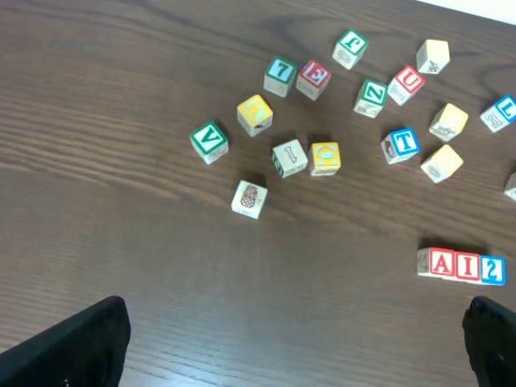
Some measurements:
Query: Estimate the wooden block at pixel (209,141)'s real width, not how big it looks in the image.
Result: 3.3 cm.
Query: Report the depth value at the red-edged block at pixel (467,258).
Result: 38.3 cm.
